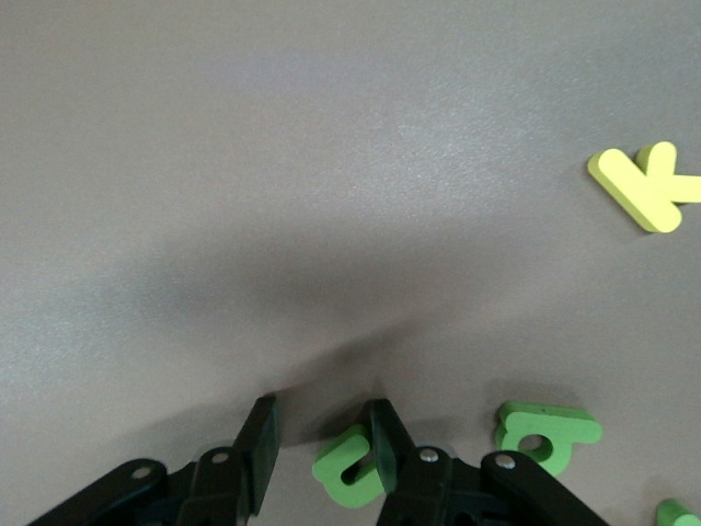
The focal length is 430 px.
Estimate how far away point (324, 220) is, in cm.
14.6
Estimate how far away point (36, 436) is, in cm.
16.1
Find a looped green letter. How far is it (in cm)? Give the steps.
Location: (348, 448)
Endpoints: (332, 443), (374, 497)
Apparent size = sqrt((374 - 332)^2 + (497 - 443)^2) = 68 px
Physical size: about 2.4 cm
Distance from the camera = focal length * physical size / apparent size = 430 * 2.4 / 68 = 15.2 cm
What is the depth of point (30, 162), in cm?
15.0
